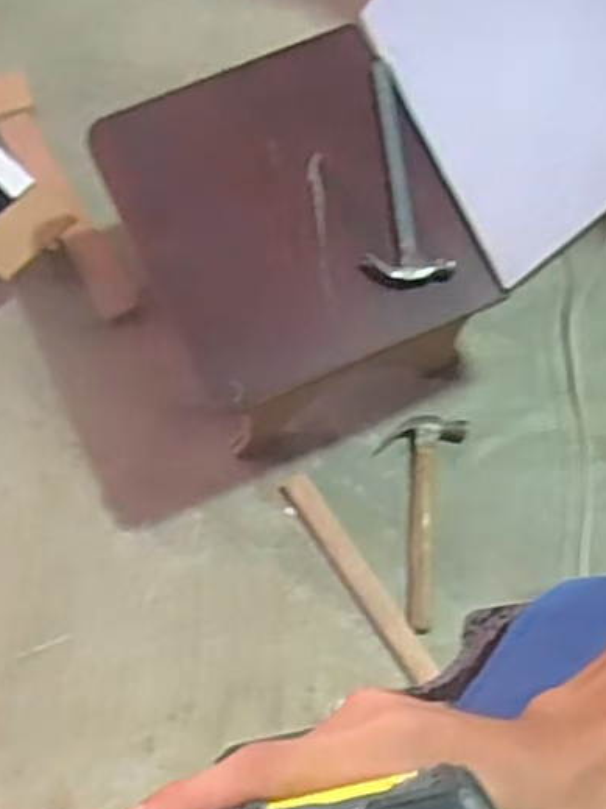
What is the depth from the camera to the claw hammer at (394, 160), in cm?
121.9
